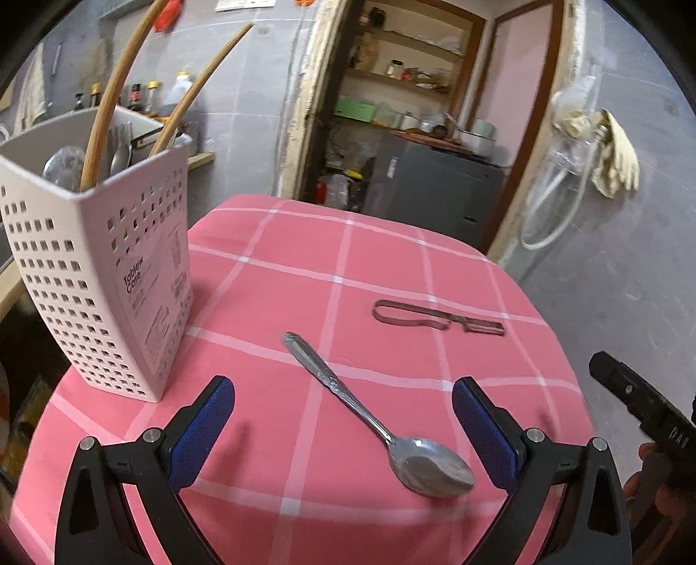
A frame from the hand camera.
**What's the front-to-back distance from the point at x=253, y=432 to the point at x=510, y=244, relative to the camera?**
Taking the point at x=253, y=432 as the reference, the point at x=510, y=244 is farther away by 60.6 centimeters.

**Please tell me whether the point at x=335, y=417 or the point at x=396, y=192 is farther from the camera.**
Between the point at x=335, y=417 and the point at x=396, y=192, the object deeper in the scene is the point at x=396, y=192.

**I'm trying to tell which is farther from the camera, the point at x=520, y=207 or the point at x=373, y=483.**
When the point at x=520, y=207 and the point at x=373, y=483 are compared by camera distance, the farther is the point at x=520, y=207.

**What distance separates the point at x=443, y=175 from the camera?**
The point at x=443, y=175 lies at roughly 96.3 centimeters from the camera.

